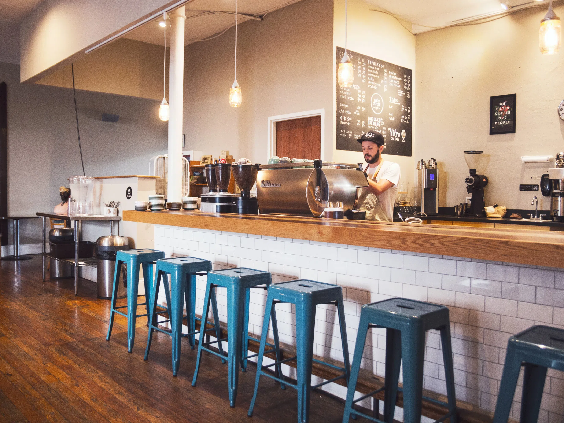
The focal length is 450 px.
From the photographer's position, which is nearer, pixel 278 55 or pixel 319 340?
pixel 319 340

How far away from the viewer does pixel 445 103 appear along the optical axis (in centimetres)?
586

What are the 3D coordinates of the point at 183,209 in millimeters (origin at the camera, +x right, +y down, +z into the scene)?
(-937, -23, 4314)

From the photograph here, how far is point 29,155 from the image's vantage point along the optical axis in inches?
328

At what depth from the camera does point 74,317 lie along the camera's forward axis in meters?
4.33

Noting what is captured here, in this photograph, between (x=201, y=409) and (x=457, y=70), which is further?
(x=457, y=70)

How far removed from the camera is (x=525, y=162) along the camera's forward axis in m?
5.22

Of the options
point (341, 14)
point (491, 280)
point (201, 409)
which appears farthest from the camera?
point (341, 14)

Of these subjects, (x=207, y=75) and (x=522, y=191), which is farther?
(x=207, y=75)

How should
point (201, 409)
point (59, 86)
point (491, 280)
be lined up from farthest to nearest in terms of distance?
1. point (59, 86)
2. point (201, 409)
3. point (491, 280)

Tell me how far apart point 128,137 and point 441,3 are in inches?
257

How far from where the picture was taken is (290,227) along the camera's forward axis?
249 cm

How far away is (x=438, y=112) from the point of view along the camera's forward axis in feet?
19.4

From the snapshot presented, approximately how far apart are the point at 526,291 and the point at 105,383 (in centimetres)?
243

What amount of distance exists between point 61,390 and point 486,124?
5.19 meters

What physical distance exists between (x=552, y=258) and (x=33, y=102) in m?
9.02

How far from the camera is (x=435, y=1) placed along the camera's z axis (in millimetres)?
5238

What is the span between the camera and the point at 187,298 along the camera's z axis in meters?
3.31

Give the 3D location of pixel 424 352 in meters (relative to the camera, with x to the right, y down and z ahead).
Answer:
(0.57, 0.57, 1.82)

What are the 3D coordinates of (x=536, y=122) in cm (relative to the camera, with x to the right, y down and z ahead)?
(289, -101, 515)

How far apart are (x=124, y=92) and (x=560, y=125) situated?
20.0ft

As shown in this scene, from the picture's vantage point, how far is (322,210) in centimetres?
301

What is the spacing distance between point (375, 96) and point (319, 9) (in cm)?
120
